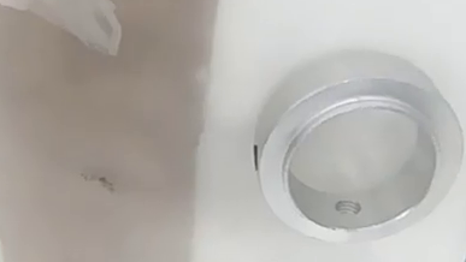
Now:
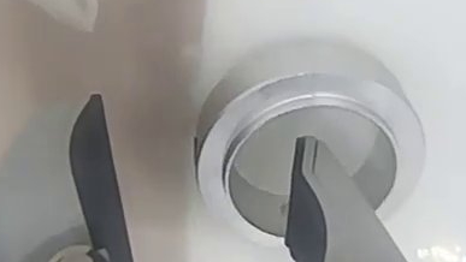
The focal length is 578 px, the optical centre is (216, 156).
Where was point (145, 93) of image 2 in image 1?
[160, 109]
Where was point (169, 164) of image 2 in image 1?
[180, 173]
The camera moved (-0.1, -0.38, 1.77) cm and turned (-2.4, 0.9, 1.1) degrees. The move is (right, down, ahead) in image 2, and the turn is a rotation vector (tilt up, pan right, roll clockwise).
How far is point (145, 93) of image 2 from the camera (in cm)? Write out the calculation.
In image 1: (160, 109)
Lens distortion: small
Without the rotation = (160, 109) rotated by (2.4, -0.9, -1.1) degrees = (149, 86)
Disparity in y = 86 - 93 = -7 px, too small to triangulate
Depth ≈ 13.2 cm
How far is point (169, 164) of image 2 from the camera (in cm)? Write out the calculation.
In image 1: (180, 173)
Lens distortion: small
Without the rotation = (180, 173) rotated by (2.4, -0.9, -1.1) degrees = (171, 150)
Disparity in y = 150 - 164 = -14 px
Pixels from centre = 150 - 156 = -6 px
Depth = (focal length × move down - pixels from centre × move ahead) / disparity = (578 × (-0.38) - (-6) × 1.77) / (-14) = (-219.64 - (-10.62)) / (-14) = -209.02 / (-14) = 14.9 cm
